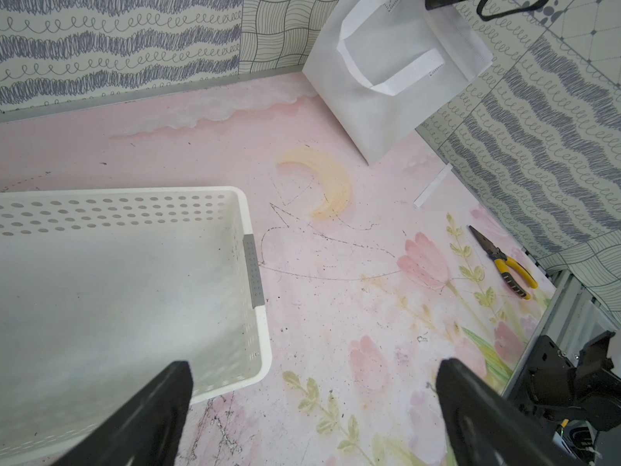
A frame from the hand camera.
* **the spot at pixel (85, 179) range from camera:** 366 millimetres
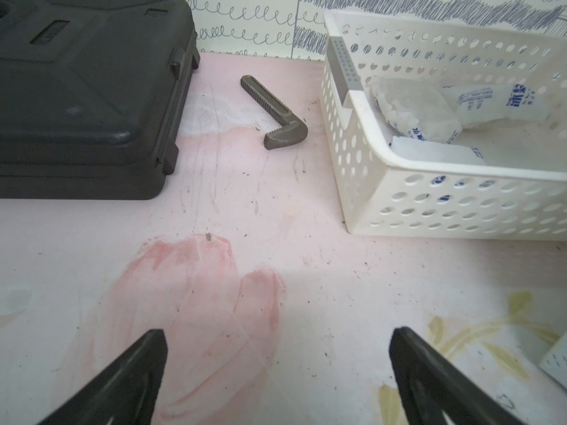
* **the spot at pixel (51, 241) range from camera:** 161 millimetres
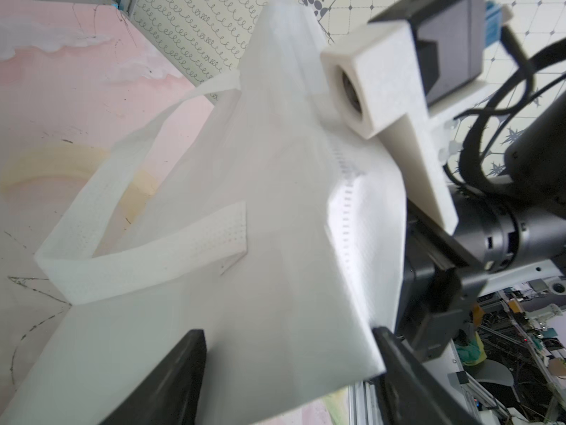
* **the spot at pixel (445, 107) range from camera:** 82 millimetres
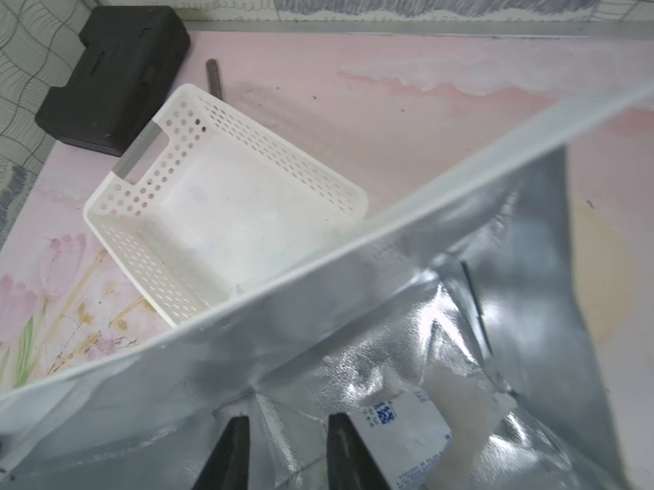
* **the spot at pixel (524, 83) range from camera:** 399 millimetres
